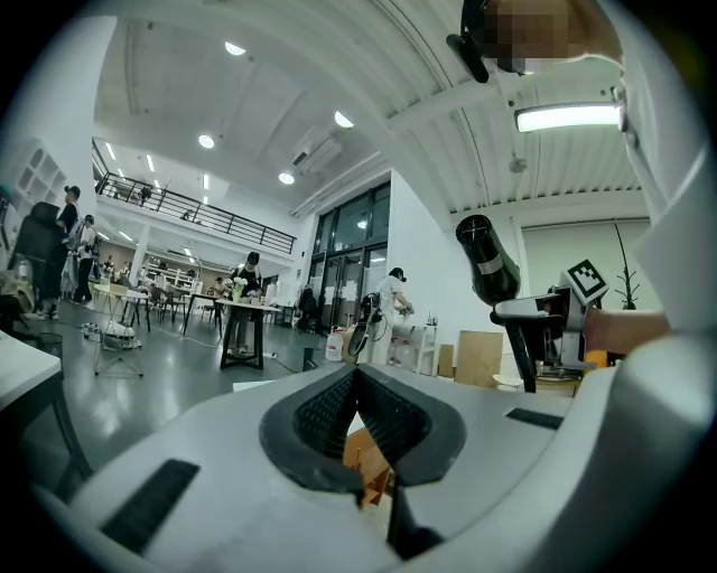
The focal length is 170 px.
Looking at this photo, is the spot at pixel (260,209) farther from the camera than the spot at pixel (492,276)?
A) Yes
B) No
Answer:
A) Yes
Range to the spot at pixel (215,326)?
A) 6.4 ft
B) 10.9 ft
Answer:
B) 10.9 ft
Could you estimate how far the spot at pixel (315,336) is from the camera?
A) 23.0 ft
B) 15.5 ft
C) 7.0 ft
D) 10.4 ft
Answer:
B) 15.5 ft
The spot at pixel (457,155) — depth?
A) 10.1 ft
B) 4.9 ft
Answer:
B) 4.9 ft
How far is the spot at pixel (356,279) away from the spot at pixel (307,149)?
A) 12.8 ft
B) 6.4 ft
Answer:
A) 12.8 ft
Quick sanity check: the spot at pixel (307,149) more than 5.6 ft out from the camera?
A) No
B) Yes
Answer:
B) Yes
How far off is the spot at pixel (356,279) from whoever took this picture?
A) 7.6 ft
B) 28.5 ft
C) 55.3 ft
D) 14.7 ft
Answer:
D) 14.7 ft
